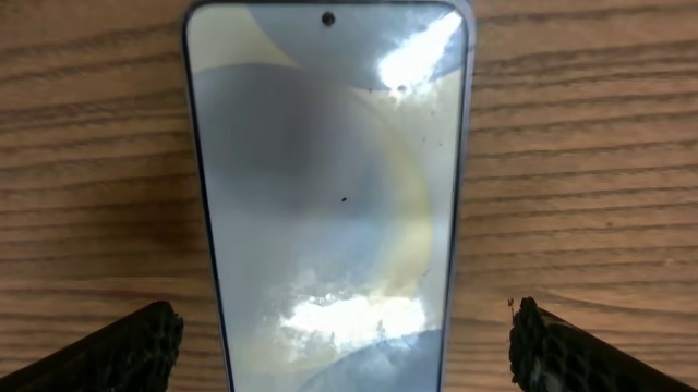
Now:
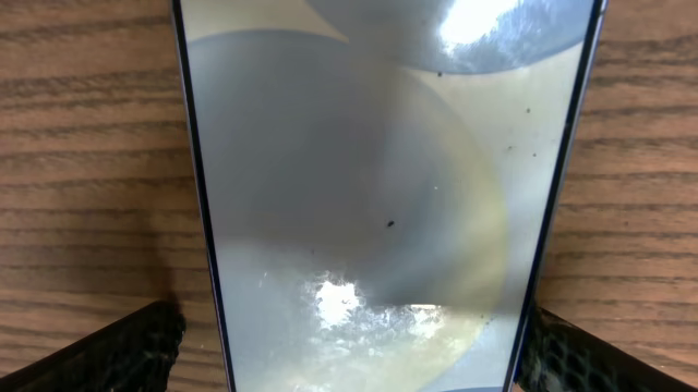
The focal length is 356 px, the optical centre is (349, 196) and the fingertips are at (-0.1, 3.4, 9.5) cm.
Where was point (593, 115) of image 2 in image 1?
[473, 112]
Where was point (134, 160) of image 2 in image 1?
[135, 163]
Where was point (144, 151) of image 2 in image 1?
[143, 156]
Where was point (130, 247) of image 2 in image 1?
[130, 236]
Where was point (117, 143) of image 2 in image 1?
[121, 150]
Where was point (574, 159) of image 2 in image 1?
[467, 145]
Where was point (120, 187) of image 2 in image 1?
[123, 186]
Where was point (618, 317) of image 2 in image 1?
[518, 266]
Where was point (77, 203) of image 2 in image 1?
[87, 201]
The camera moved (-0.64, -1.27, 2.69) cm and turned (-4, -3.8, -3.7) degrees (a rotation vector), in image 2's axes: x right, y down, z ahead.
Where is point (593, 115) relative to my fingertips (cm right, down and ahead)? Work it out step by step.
Same point in image 1: (473, 112)
Lens distortion: small
Corrected for the turn = (473, 112) rotated by (4, 3.8, 3.7) degrees = (509, 92)
Parallax in x = 509 - 593 = -84 px
Pixels from centre = 509 - 349 = 160 px
Depth = (focal length × move right - pixels from centre × move ahead) / parallax = (356 × (-0.64) - 160 × 2.69) / (-84) = (-227.84 - 430.4) / (-84) = -658.24 / (-84) = 7.8 cm
Right of the camera = (x - centre x) × depth / focal length = (593 - 349) × 7.8 / 356 = 5.3 cm
Down from the camera = (y - centre y) × depth / focal length = (115 - 196) × 7.8 / 356 = -1.8 cm
From the fingertips = (right, down, depth) - fingertips = (5.3, -1.8, 7.8) - (-0.1, 3.4, 9.5) = (5.4, -5.2, -1.7) cm
Would closing now pinch that exact spot? no
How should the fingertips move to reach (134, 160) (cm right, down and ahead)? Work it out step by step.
Same point in image 1: (135, 163)
Lens distortion: small
Corrected for the turn = (135, 163) rotated by (4, 3.8, 3.7) degrees = (167, 127)
Parallax in x = 167 - 134 = 33 px
Pixels from centre = 167 - 349 = -182 px
Depth = (focal length × move right - pixels from centre × move ahead) / parallax = (356 × (-0.64) - (-182) × 2.69) / 33 = (-227.84 - (-489.58)) / 33 = 261.74 / 33 = 7.9 cm
Right of the camera = (x - centre x) × depth / focal length = (134 - 349) × 7.9 / 356 = -4.8 cm
Down from the camera = (y - centre y) × depth / focal length = (160 - 196) × 7.9 / 356 = -0.8 cm
From the fingertips = (right, down, depth) - fingertips = (-4.8, -0.8, 7.9) - (-0.1, 3.4, 9.5) = (-4.7, -4.2, -1.6) cm
Would closing now pinch that exact spot? no
